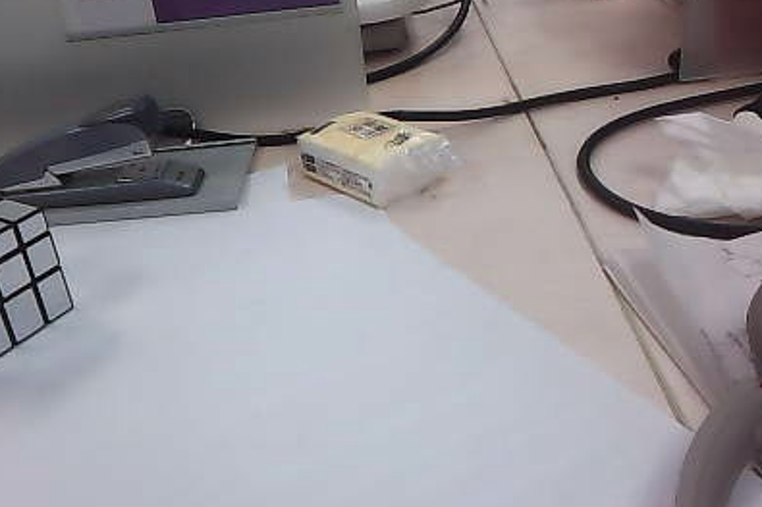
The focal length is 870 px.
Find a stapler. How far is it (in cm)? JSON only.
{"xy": [97, 160], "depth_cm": 53.4}
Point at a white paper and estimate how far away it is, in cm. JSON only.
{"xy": [272, 382], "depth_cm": 36.9}
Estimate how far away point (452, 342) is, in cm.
37.6
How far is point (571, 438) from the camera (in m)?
0.317
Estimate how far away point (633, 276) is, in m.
0.398
